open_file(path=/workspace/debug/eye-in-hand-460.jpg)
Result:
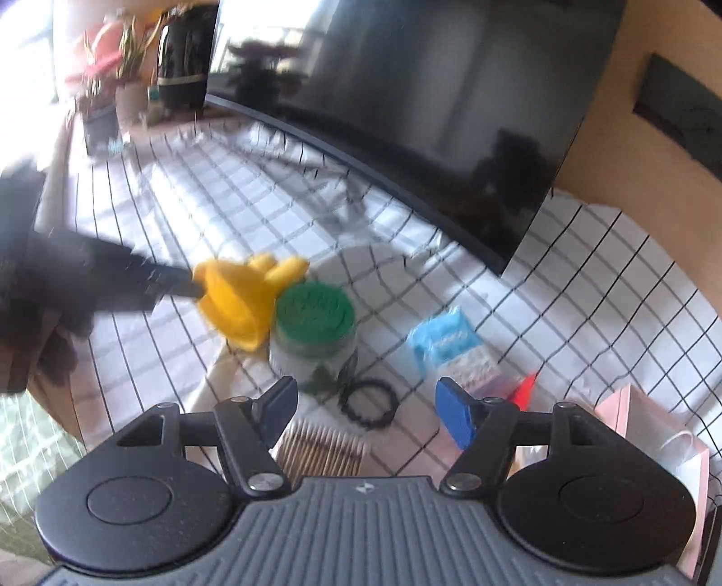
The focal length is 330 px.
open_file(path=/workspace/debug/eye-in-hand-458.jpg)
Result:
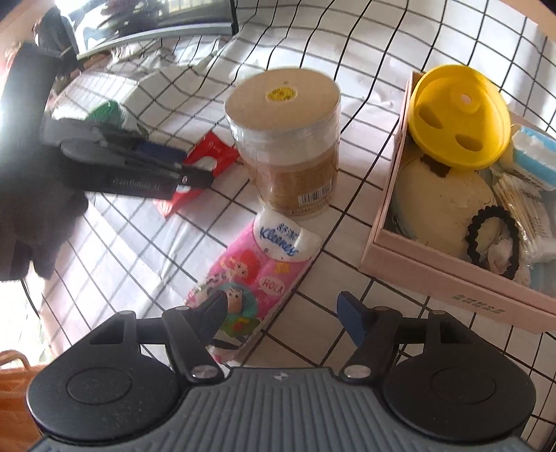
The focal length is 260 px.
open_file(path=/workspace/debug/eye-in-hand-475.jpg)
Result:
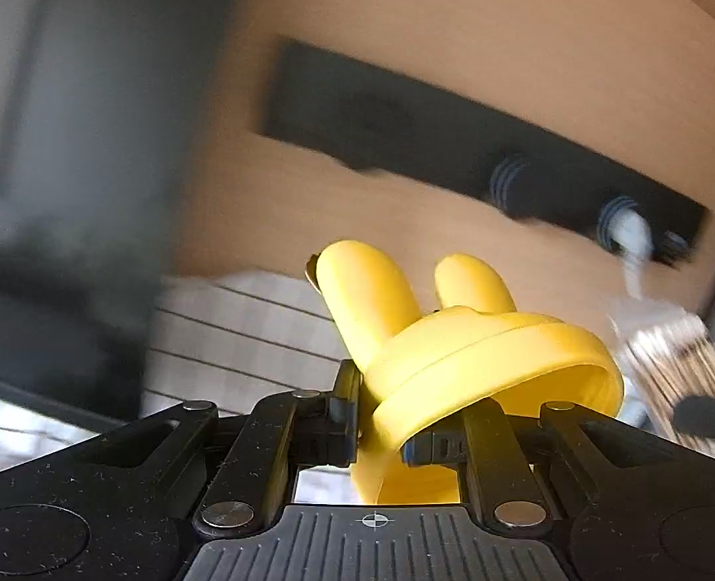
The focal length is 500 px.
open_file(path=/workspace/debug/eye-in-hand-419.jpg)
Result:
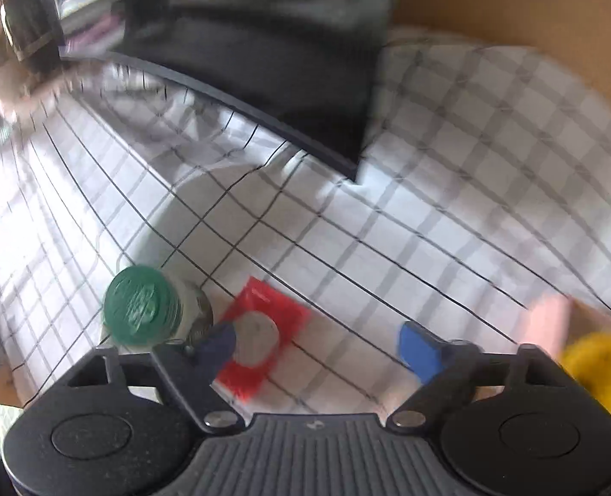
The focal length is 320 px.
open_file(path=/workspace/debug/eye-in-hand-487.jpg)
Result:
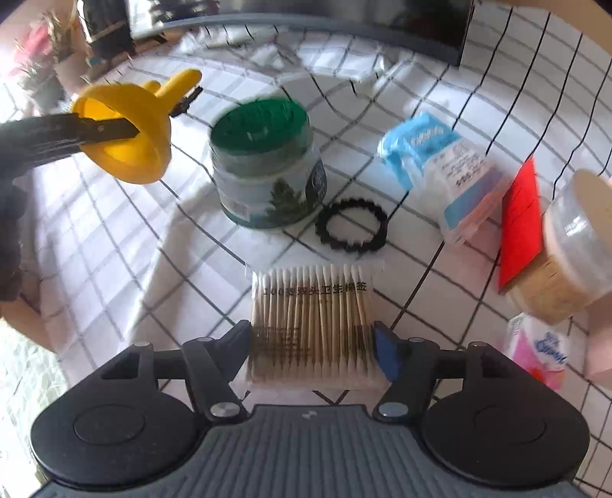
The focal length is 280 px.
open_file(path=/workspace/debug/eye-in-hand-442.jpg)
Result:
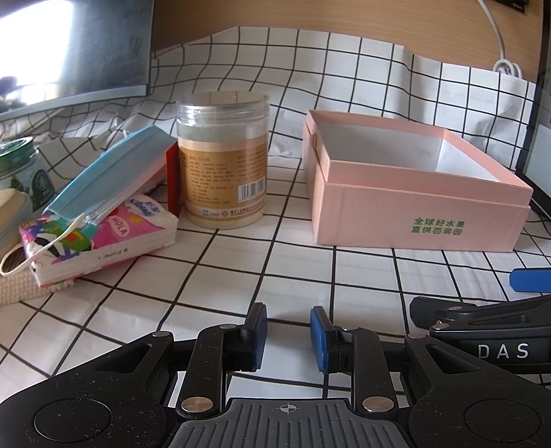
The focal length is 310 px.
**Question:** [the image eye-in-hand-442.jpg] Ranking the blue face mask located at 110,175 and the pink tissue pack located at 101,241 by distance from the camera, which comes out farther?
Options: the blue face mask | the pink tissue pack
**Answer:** the blue face mask

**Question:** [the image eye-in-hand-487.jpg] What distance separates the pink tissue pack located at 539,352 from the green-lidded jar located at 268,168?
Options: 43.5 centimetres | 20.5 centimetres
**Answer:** 20.5 centimetres

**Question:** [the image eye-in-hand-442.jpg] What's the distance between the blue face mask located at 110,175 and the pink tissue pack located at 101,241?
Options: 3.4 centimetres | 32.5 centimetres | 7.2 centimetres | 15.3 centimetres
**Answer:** 7.2 centimetres

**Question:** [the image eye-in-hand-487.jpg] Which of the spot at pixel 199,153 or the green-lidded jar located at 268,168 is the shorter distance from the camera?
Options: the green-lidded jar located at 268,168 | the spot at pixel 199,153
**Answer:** the green-lidded jar located at 268,168

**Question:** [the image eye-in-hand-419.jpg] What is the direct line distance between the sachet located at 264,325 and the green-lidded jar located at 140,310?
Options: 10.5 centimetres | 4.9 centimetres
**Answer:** 10.5 centimetres

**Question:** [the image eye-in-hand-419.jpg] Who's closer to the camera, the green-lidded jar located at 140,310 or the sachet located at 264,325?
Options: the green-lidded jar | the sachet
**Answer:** the green-lidded jar

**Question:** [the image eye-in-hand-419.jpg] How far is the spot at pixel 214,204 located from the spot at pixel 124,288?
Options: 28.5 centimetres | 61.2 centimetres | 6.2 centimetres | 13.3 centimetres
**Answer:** 13.3 centimetres

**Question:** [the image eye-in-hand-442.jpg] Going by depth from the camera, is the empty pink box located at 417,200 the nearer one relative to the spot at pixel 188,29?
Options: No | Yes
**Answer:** Yes

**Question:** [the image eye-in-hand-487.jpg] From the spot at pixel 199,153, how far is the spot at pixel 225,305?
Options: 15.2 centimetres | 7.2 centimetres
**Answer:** 15.2 centimetres

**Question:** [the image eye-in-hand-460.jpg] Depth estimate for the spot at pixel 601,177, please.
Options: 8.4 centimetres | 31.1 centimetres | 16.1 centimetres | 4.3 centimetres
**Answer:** 31.1 centimetres

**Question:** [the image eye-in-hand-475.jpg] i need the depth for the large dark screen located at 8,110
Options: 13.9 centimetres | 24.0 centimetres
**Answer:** 24.0 centimetres

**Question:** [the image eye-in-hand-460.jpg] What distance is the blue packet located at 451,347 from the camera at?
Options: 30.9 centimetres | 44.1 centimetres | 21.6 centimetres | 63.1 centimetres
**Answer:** 30.9 centimetres

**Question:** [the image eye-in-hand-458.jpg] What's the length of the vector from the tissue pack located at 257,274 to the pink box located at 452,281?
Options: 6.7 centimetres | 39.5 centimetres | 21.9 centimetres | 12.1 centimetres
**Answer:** 12.1 centimetres

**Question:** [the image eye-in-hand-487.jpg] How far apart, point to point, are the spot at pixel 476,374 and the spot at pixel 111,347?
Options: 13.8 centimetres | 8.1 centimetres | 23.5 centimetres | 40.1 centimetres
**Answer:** 23.5 centimetres

